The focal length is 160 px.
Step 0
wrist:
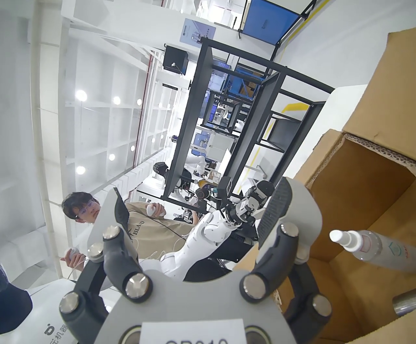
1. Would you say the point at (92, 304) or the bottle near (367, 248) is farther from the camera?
bottle near (367, 248)
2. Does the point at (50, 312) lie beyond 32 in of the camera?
nope
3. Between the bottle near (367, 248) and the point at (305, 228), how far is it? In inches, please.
7.1
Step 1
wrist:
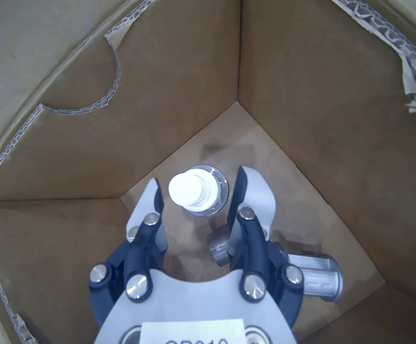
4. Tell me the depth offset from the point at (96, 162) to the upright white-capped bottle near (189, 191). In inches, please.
-2.1
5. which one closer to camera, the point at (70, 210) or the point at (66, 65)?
point at (66, 65)
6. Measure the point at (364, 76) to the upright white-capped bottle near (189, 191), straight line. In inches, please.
4.2
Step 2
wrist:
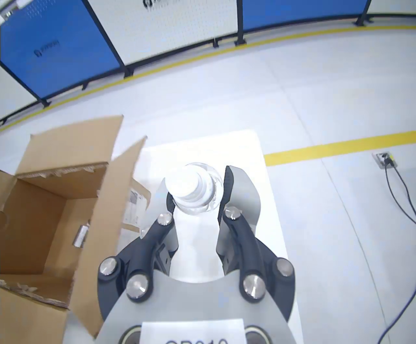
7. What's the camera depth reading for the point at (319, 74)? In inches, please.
51.1
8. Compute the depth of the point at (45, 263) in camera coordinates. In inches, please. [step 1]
4.4
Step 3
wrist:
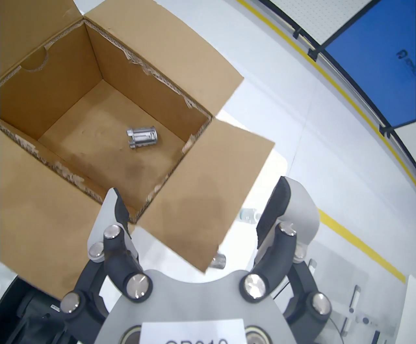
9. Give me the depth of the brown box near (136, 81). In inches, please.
13.0
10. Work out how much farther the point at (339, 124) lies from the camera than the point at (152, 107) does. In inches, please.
48.8
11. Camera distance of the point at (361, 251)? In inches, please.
56.4
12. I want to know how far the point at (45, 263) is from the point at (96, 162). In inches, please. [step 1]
3.4
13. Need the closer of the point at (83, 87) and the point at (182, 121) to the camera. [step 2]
point at (182, 121)
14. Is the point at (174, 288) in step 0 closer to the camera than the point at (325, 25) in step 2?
yep
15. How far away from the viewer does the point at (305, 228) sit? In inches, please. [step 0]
3.0
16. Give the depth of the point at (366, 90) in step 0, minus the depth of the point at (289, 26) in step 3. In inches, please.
-55.4
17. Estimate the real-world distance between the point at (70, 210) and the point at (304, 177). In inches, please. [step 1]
10.4
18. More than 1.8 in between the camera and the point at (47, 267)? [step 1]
yep
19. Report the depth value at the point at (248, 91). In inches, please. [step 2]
54.0
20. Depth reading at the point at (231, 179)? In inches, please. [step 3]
9.5
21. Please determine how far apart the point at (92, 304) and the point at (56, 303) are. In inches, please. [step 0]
19.9
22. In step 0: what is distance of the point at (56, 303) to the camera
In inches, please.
14.2
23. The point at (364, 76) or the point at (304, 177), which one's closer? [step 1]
point at (364, 76)
